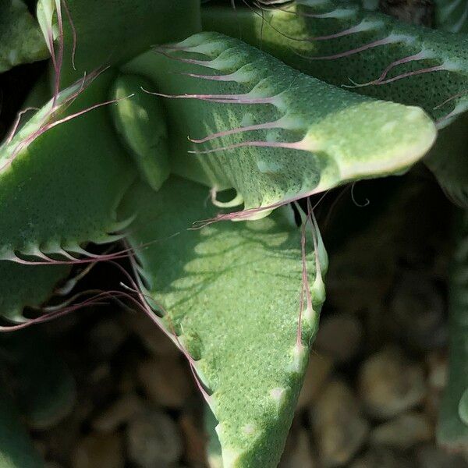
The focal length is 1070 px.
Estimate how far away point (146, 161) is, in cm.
13.8
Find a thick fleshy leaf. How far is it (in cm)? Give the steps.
Location: (273, 124)
Edge pixels: (123, 68), (420, 157)
Span in pixels = sqrt((420 - 123)^2 + (157 - 68)^2) = 310 px
Actual span: about 3.5 cm
Depth = focal length * actual span / span in pixels = 1070 * 3.5 / 310 = 12.1 cm
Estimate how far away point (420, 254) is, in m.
0.188
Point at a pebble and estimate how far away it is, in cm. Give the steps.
Location: (338, 424)
Edge pixels: (336, 381), (340, 466)
Span in pixels = sqrt((340 - 336)^2 + (466 - 381)^2) = 85 px
Actual span: about 1.4 cm
Depth = focal length * actual span / span in pixels = 1070 * 1.4 / 85 = 17.6 cm
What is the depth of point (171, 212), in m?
0.143
